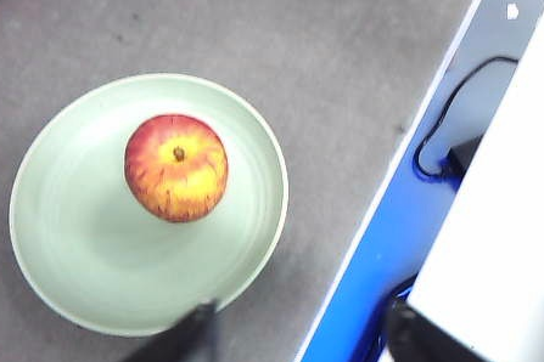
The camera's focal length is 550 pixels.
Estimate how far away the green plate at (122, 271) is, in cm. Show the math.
Actual size ≈ 20.0 cm
Opposite edges: (14, 254), (280, 150)
Size in pixels = √((280 - 14)² + (254 - 150)²) = 286 px
Depth = focal length × actual size / size in pixels = 550 × 20.0 / 286 = 38.5 cm
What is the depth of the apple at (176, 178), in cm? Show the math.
Actual size ≈ 7.2 cm
Opposite edges: (176, 114), (176, 221)
Size in pixels = 221 - 114 = 107 px
Depth = focal length × actual size / size in pixels = 550 × 7.2 / 107 = 37.0 cm
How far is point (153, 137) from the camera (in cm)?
35.9
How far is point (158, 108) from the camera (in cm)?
43.9
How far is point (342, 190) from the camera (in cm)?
42.4
